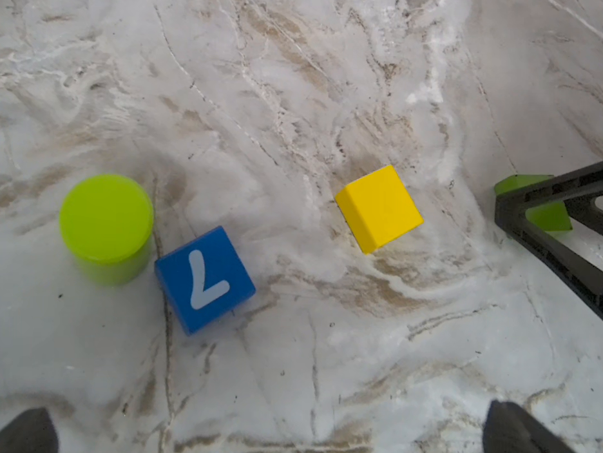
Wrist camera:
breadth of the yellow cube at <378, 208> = 3 centimetres
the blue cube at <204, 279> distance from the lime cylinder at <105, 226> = 4 centimetres
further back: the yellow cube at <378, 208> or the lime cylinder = the yellow cube
